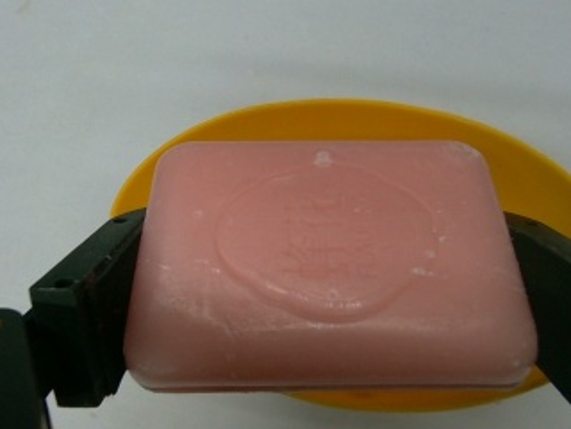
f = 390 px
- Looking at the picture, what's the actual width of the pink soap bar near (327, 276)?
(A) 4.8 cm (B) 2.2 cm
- A
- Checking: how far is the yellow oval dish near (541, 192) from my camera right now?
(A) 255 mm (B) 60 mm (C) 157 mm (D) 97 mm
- D
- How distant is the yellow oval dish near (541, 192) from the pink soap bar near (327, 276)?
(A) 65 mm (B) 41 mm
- A
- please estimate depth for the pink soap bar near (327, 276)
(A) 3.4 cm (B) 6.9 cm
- B
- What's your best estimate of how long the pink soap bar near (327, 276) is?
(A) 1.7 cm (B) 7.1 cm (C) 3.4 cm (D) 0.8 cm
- B
